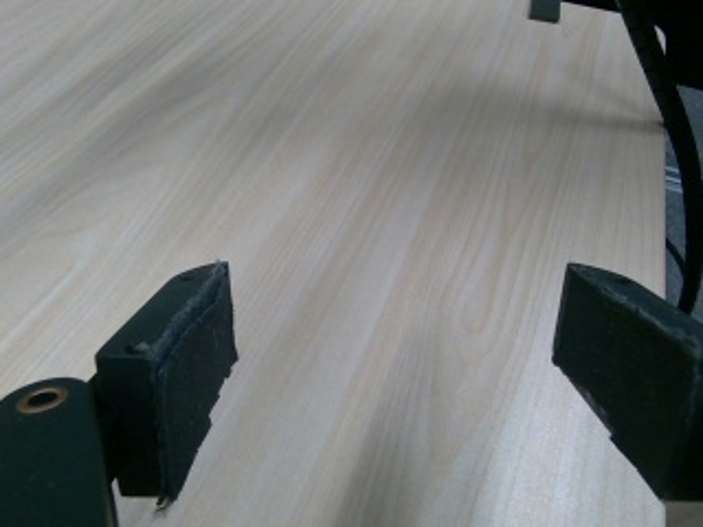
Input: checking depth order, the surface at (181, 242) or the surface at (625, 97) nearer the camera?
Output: The surface at (181, 242) is the nearer one.
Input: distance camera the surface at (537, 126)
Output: 260 mm, roughly.
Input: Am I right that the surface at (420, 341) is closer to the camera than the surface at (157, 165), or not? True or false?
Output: true
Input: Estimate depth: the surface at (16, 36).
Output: The depth is 301 mm.
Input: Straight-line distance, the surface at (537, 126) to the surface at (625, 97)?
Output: Approximately 68 mm.
